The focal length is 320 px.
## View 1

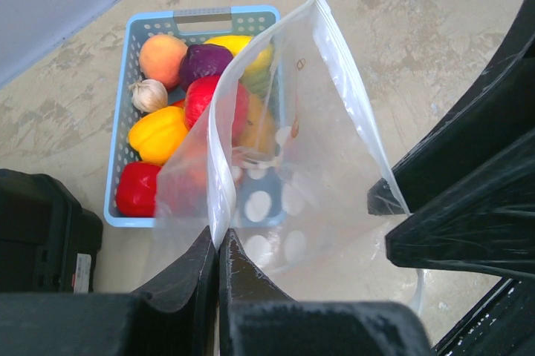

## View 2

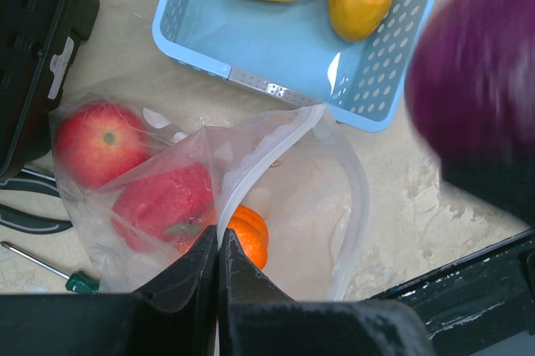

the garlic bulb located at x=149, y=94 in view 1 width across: 1.9 in
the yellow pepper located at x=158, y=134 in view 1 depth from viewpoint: 15.7 in
